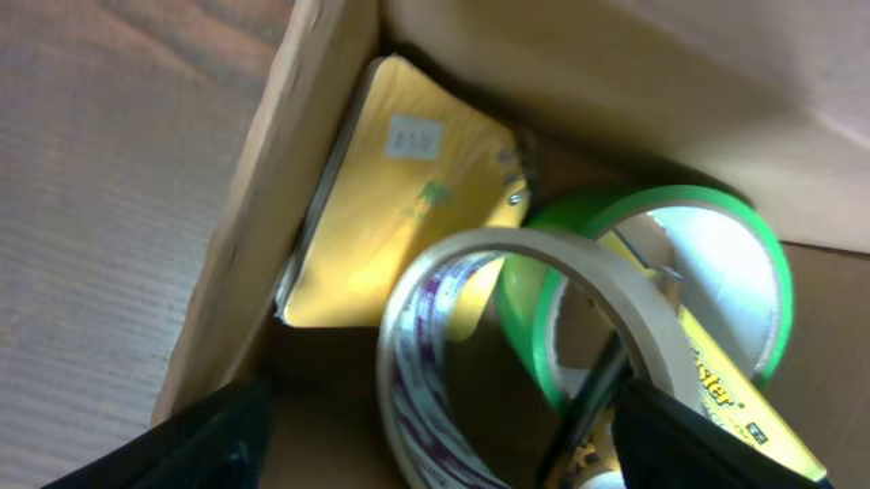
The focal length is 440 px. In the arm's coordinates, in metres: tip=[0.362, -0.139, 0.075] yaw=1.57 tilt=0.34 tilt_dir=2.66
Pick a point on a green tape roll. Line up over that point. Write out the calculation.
Green tape roll: at (585, 215)
Spot straight below the gripper: (413, 331)
Gap right in the picture ≈ 0.055 m
Gap up in the picture ≈ 0.036 m
Picture right, in the arm's axes = (cos(yaw), sin(yaw)) = (cos(1.57), sin(1.57)) = (0.001, 1.000)
Picture up, in the arm's axes = (-sin(yaw), cos(yaw)) = (-1.000, 0.001)
Move = gap right × picture right + gap up × picture up = 0.055 × (0.001, 1.000) + 0.036 × (-1.000, 0.001) = (-0.036, 0.055) m
Goal = tip + move = (0.362, -0.139) + (-0.036, 0.055) = (0.326, -0.084) m
Distance to move = √((-0.036)² + 0.055²) = 0.066 m
Lined up before moving (within 0.02 m)? 0.066 ≥ 0.02, so no
